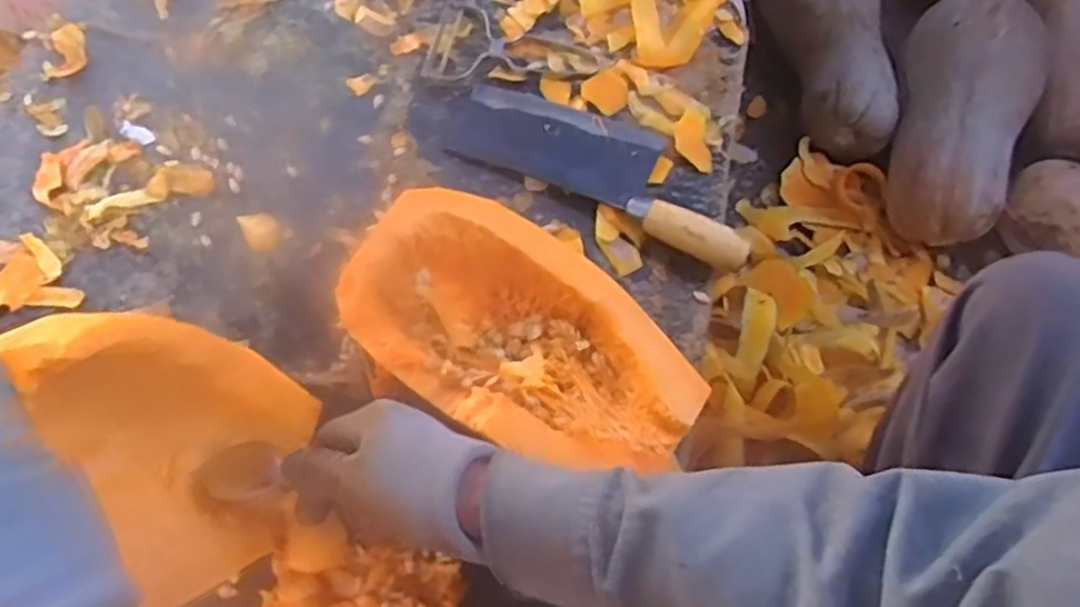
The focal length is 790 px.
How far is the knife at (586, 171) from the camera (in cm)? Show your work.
Edge pixels: (424, 102), (748, 244)
True size across the line of sight ~ 28.8 cm
Size in the image = sqrt((748 - 424)**2 + (244 - 102)**2) = 354 px
Distance = focal length * true size / size in the image = 790 * 28.8 / 354 = 64.3 cm
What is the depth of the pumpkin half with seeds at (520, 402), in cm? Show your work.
Edge pixels: (360, 242), (683, 436)
True size across the line of sight ~ 25.7 cm
Size in the image = sqrt((683 - 360)**2 + (436 - 242)**2) = 377 px
Distance = focal length * true size / size in the image = 790 * 25.7 / 377 = 53.9 cm
